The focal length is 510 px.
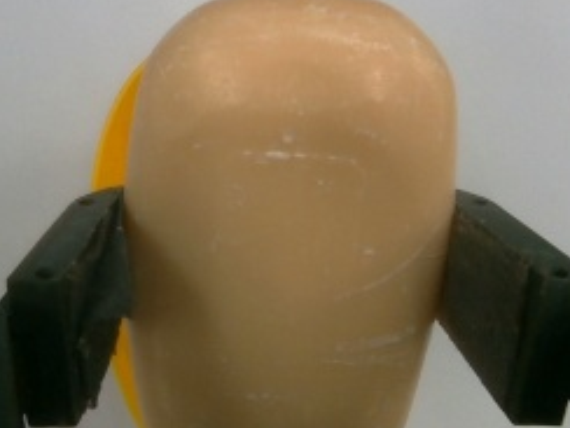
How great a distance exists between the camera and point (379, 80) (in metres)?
0.079

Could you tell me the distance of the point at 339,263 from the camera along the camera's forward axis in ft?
0.275

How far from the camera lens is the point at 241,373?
0.285ft

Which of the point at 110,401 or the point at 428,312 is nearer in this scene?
the point at 428,312

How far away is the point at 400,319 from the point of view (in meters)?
0.090

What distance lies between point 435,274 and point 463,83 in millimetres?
136

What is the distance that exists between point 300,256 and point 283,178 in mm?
13

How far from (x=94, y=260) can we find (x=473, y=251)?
62 mm

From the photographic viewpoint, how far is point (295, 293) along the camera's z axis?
8.4cm

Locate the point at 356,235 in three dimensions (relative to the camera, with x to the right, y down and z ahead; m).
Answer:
(0.011, 0.003, 0.083)

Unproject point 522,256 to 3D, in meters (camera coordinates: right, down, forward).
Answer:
(0.034, 0.006, 0.078)

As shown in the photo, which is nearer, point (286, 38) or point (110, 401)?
point (286, 38)

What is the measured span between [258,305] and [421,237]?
0.030 m

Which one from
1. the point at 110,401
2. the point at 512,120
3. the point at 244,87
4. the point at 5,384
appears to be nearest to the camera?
the point at 5,384

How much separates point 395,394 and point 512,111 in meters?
0.153

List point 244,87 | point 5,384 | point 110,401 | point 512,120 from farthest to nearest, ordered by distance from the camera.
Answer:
point 512,120 > point 110,401 > point 244,87 > point 5,384

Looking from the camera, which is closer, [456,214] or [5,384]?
[5,384]

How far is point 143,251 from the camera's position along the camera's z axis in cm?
8.8

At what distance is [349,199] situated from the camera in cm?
8.1

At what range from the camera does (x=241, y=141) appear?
0.253ft

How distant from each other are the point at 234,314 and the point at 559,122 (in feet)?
0.600

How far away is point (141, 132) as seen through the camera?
0.277 feet

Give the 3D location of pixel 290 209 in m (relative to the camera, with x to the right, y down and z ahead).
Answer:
(0.001, -0.001, 0.080)
